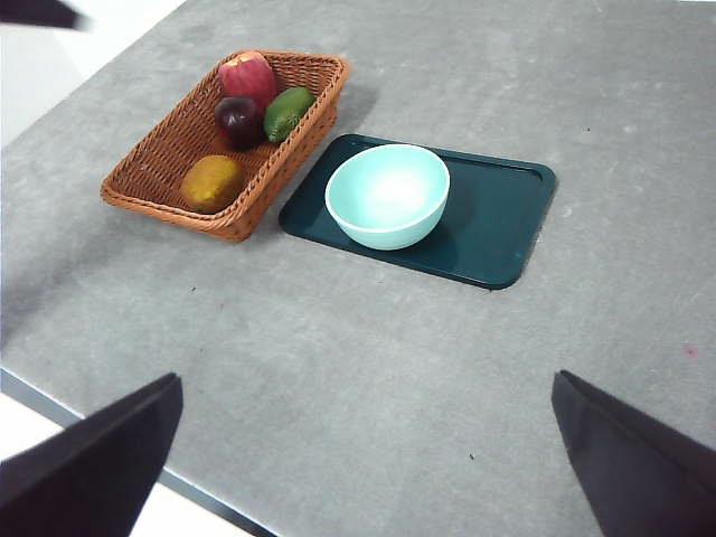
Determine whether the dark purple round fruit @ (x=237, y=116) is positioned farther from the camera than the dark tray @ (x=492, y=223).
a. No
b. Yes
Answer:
b
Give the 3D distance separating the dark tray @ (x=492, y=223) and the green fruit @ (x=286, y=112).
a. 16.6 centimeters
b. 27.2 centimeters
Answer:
b
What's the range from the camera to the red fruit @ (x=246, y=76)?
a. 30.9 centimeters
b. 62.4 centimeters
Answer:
b
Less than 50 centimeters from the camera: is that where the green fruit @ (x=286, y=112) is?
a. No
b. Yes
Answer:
a
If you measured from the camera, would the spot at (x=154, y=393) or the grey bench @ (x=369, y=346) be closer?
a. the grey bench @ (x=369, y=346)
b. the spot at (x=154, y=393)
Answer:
b
